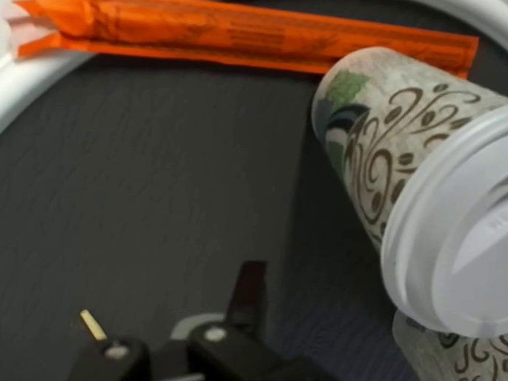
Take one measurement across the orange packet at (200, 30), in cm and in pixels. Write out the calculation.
Actual size ≈ 21.4 cm
Edge pixels: (8, 21), (476, 45)
Size in pixels = √((476 - 8)² + (45 - 21)²) = 469 px
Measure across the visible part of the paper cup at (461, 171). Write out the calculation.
Actual size ≈ 8.6 cm
Edge pixels: (415, 319), (487, 89)
Size in pixels = √((487 - 415)² + (319 - 89)²) = 241 px
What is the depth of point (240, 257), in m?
0.297
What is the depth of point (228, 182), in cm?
27.6
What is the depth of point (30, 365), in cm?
27.8
